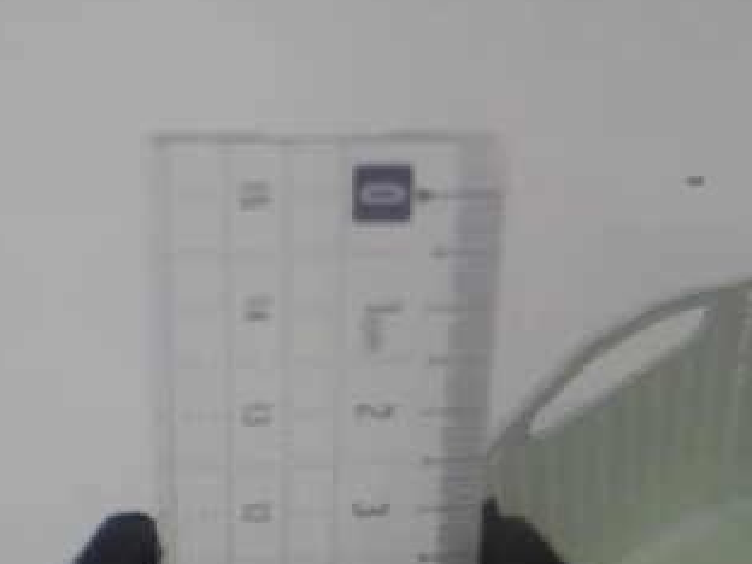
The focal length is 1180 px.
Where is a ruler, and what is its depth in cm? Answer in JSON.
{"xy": [324, 268], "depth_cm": 10.5}
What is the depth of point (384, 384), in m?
0.109
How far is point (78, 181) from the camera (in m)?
0.530
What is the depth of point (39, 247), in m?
0.505
